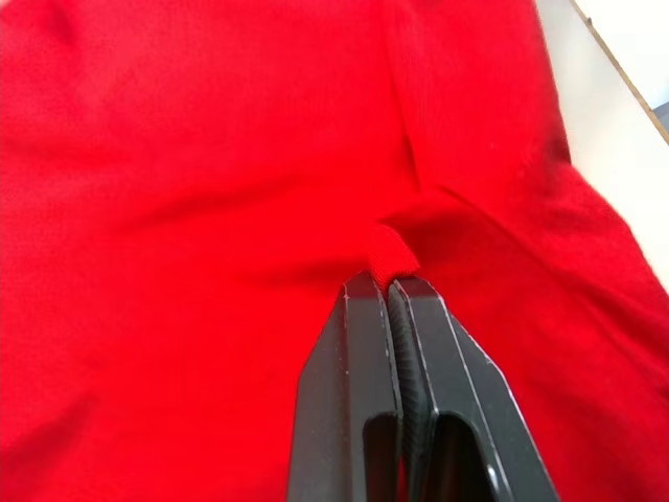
Input: distance from camera to pixel x=333, y=26 (millimetres)? Leave out the unit.
Output: 143
Input: distance from camera to pixel x=487, y=72 (millimetres)? Leave out the unit.
Output: 123
Input: distance from camera to pixel x=215, y=225 (millimetres)? Leave out the unit.
Output: 116
Input: distance from camera to pixel x=156, y=372 (millimetres)? Leave out the unit.
Output: 102
